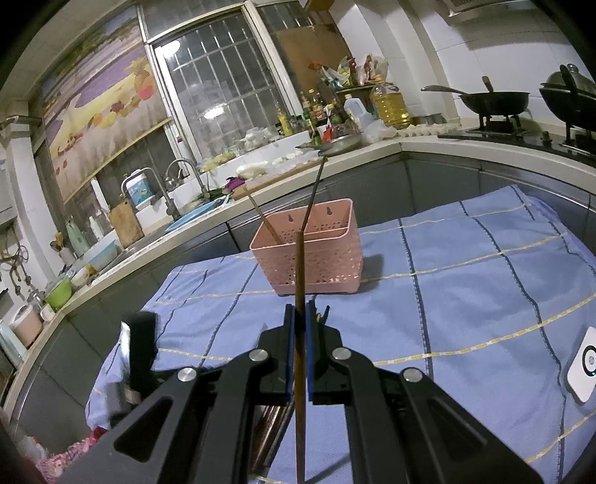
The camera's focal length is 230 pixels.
Input: distance the spot at pixel (467,188) and the spot at pixel (416,111)
Give it in mm. Roughly is fine.
Output: 715mm
Input: please estimate depth for the spot at pixel (467,188)
Give it in mm. Roughly is fine.
Output: 565mm
Input: Could you estimate how far the spot at pixel (371,276) is from the camera? Give it in mm. Roughly is fine.
Output: 363mm
Input: Which has more distance from the camera: the spot at pixel (260,161) or the spot at pixel (379,313)?
Output: the spot at pixel (260,161)
Input: Estimate depth: the spot at pixel (416,111). Give it in mm. Roughly is fine.
Output: 966mm
Input: If I drew a straight line from the spot at pixel (403,321) to the spot at pixel (379,313), how long would it be? Give it in mm. Roughly is fine.
Output: 37mm
